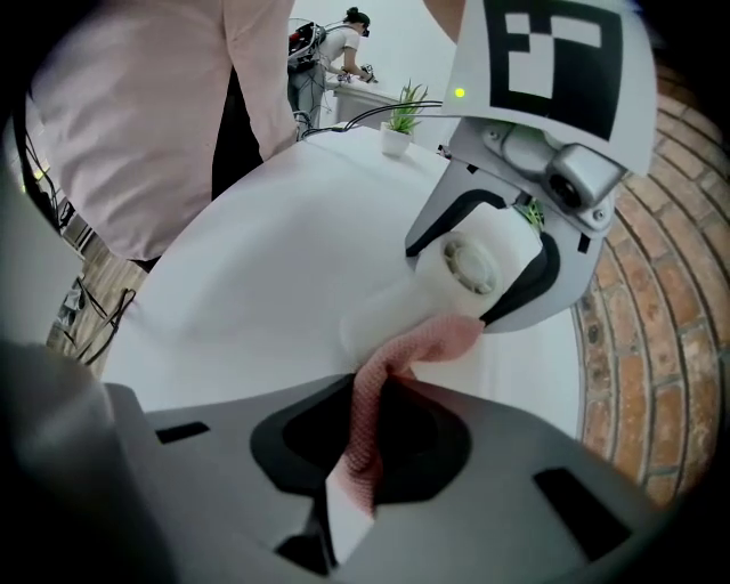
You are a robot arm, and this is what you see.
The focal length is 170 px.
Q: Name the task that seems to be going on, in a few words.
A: Wiping a white object with a cloth
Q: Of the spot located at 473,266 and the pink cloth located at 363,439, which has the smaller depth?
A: The pink cloth, I think.
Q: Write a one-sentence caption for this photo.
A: Two robotic grippers work over a white table beside a brick wall, with people in the background.
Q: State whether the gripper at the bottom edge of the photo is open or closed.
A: It looks closed around the item it is holding.
